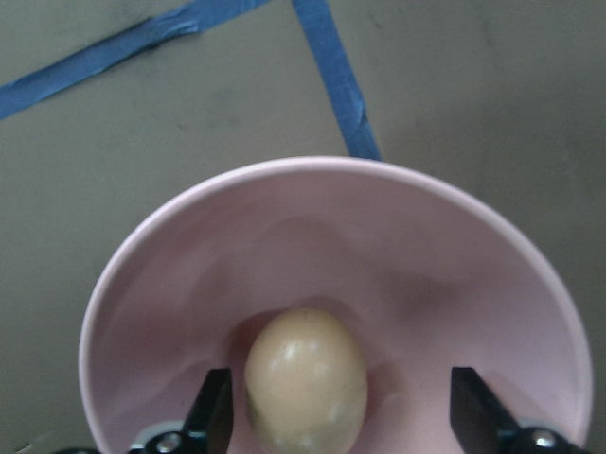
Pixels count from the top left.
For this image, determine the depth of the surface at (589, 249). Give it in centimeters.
15.3 cm

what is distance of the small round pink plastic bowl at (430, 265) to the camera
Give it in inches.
5.6 in

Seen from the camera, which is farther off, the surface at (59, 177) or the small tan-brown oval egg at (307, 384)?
the surface at (59, 177)

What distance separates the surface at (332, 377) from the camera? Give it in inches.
5.3 in

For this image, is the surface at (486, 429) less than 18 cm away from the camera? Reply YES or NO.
YES

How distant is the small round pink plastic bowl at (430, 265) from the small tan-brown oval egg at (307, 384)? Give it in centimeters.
5.5 cm

